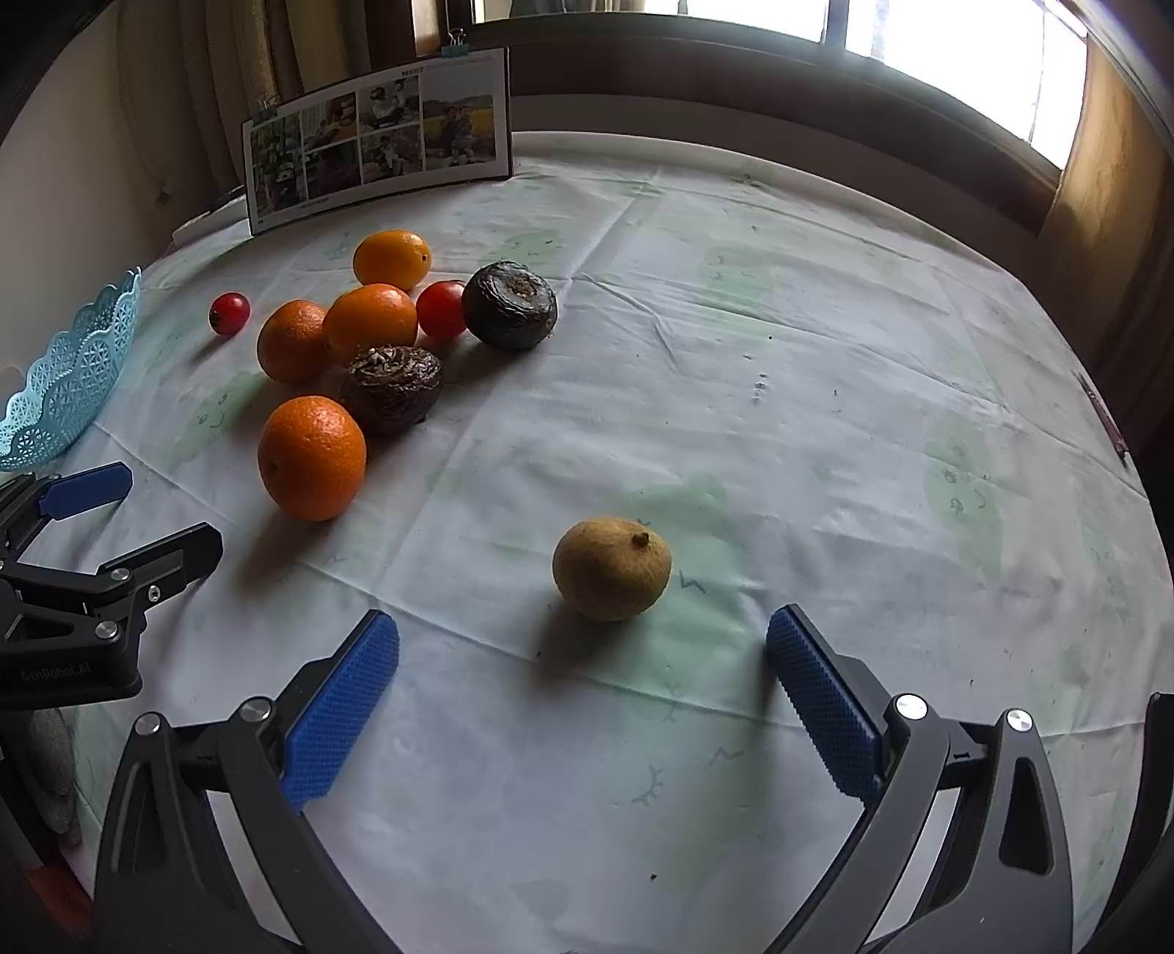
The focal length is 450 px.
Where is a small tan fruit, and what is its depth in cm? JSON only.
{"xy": [611, 567], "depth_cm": 10.0}
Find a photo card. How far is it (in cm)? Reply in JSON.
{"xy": [378, 147], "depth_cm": 30.6}
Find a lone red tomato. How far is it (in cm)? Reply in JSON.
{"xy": [230, 314], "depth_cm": 19.9}
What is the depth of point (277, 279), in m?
0.247
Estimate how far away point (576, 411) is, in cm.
15.8
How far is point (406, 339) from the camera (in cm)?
16.6
